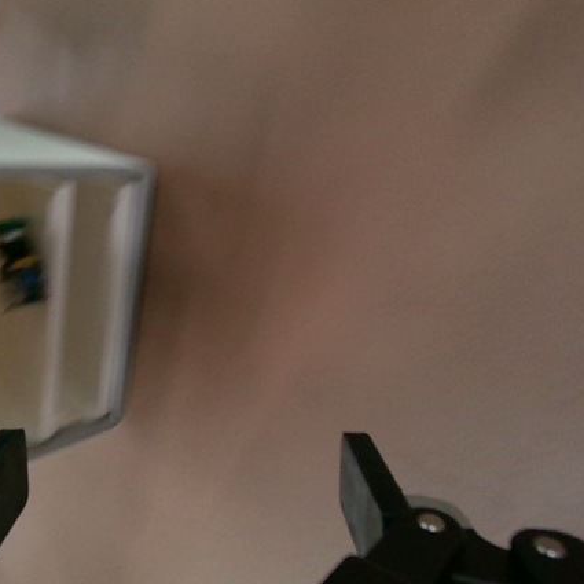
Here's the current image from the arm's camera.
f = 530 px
(1) Tell the distance of the fingers tips to the drawer at (122, 294). Round it. Don't use digits.
Solution: fourteen inches
